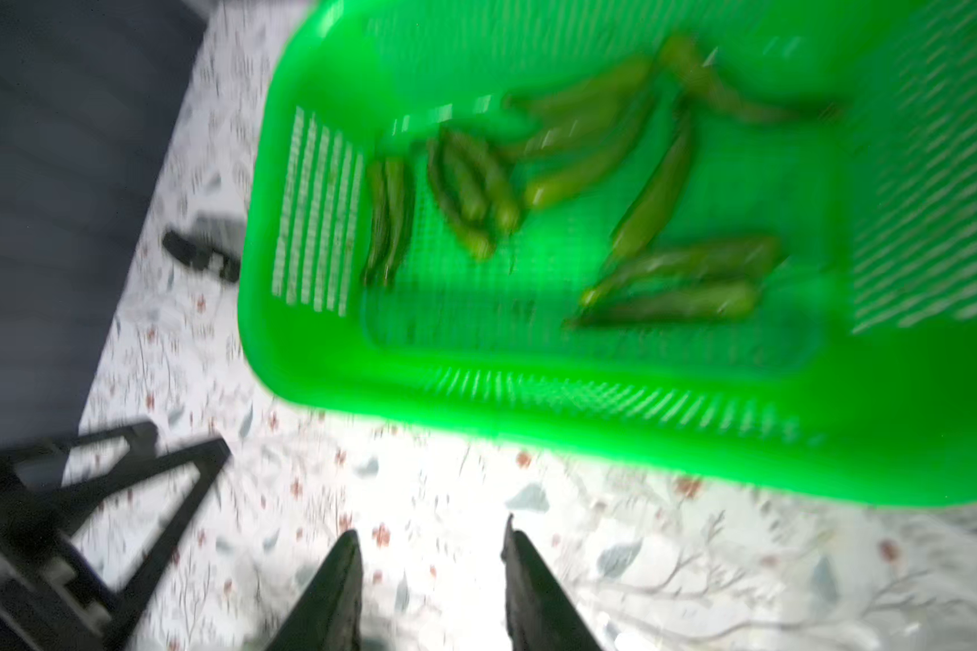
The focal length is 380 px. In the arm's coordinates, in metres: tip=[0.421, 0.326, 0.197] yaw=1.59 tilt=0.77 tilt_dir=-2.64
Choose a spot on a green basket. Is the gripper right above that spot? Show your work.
Green basket: pixel (834, 396)
Going straight down, the gripper lands at: (438, 553)
Error right in the picture ≈ 0.143 m
Error up in the picture ≈ 0.041 m
Picture right, in the arm's axes = (cos(yaw), sin(yaw)) = (cos(1.59), sin(1.59)) = (-0.019, 1.000)
Picture up, in the arm's axes = (-sin(yaw), cos(yaw)) = (-1.000, -0.019)
Move = error right * picture right + error up * picture up = 0.143 * (-0.019, 1.000) + 0.041 * (-1.000, -0.019) = (-0.044, 0.142) m
Goal = tip + move = (0.421, 0.326) + (-0.044, 0.142) = (0.377, 0.468) m
Distance to move = sqrt((-0.044)^2 + 0.142^2) = 0.149 m
Lined up (within 0.02 m)? 0.149 >= 0.02, so no
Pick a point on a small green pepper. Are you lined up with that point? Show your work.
Small green pepper: pixel (735, 257)
Going straight down, the gripper lands at: (438, 553)
Error right in the picture ≈ 0.112 m
Error up in the picture ≈ 0.115 m
Picture right, in the arm's axes = (cos(yaw), sin(yaw)) = (cos(1.59), sin(1.59)) = (-0.019, 1.000)
Picture up, in the arm's axes = (-sin(yaw), cos(yaw)) = (-1.000, -0.019)
Move = error right * picture right + error up * picture up = 0.112 * (-0.019, 1.000) + 0.115 * (-1.000, -0.019) = (-0.117, 0.110) m
Goal = tip + move = (0.421, 0.326) + (-0.117, 0.110) = (0.304, 0.436) m
Distance to move = sqrt((-0.117)^2 + 0.110^2) = 0.161 m
Lined up (within 0.02 m)? 0.161 >= 0.02, so no
